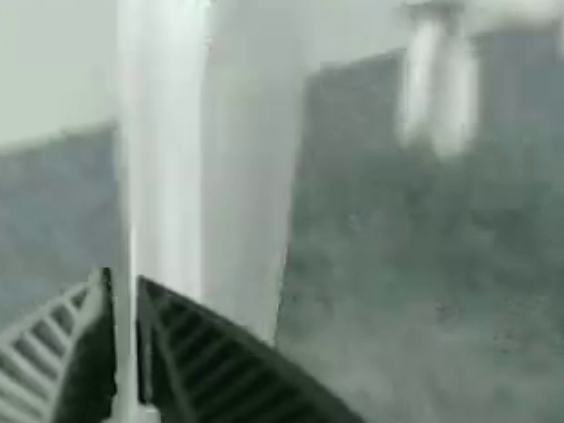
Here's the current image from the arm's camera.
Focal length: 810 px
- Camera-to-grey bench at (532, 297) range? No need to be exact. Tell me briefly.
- Close to 16 inches.
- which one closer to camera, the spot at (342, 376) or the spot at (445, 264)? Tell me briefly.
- The spot at (342, 376) is nearer.
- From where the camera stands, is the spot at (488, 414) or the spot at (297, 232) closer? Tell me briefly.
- The spot at (488, 414) is nearer the lens.
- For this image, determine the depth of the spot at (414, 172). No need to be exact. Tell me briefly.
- I'd estimate 20 inches.
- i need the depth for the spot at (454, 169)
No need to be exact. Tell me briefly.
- I'd say 20 inches.
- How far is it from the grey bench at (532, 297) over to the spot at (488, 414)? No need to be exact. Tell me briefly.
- About 3 inches, straight-line.
